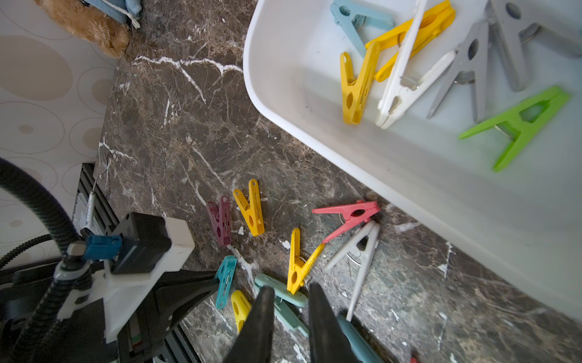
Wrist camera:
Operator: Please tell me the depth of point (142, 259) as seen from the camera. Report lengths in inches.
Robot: 5.6 inches
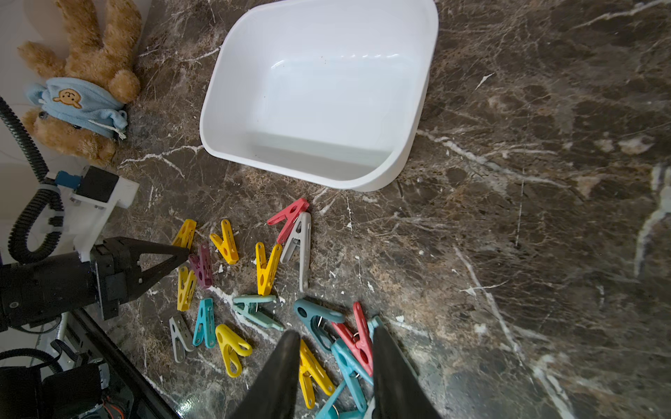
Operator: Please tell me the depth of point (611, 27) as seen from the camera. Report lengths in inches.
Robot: 7.0 inches
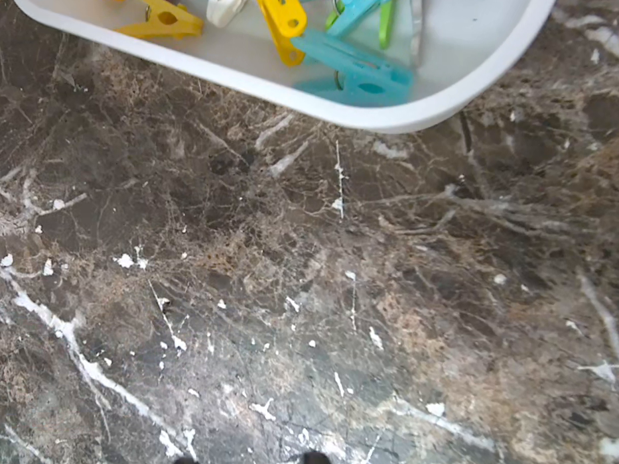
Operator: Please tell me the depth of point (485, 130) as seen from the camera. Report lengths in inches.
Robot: 7.9 inches
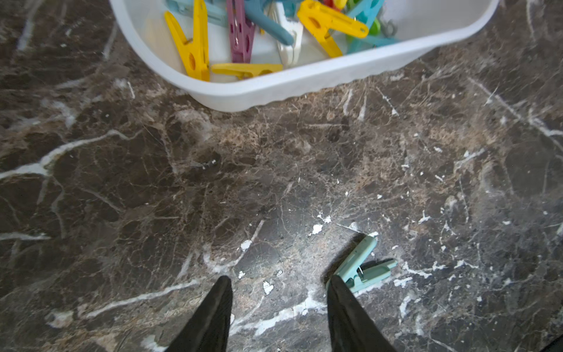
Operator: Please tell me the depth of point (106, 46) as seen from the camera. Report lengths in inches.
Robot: 5.9 inches
